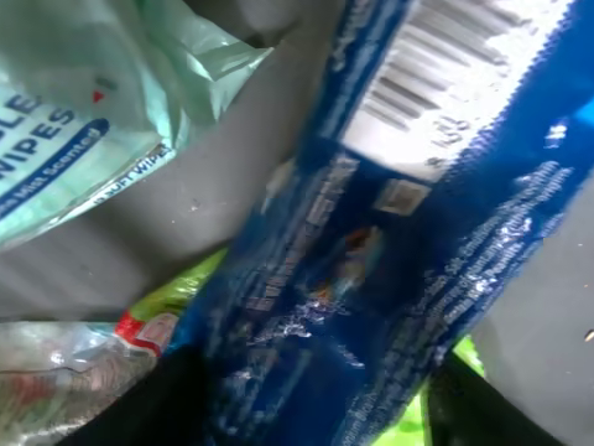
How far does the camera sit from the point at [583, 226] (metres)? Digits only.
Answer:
0.095
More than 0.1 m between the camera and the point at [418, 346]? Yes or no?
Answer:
No.
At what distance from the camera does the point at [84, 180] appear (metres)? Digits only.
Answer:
0.074
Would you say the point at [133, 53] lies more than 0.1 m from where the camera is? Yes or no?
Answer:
No.
